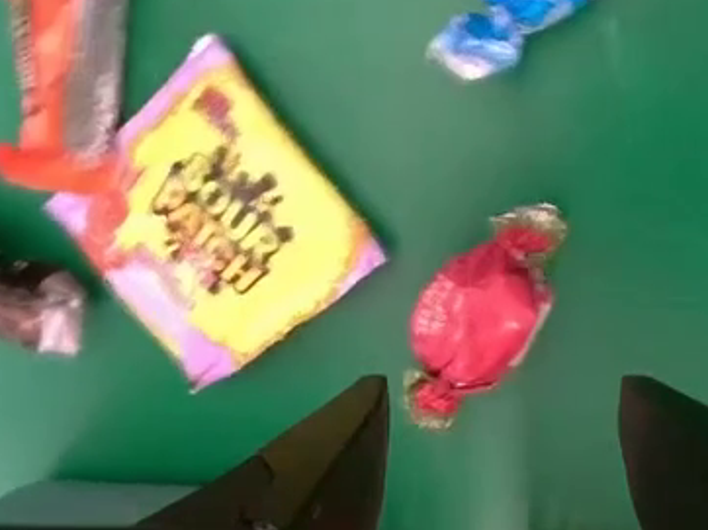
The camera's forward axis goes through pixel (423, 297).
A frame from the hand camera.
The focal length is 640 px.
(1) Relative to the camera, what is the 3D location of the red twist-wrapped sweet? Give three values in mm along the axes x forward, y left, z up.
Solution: 154, -14, -3
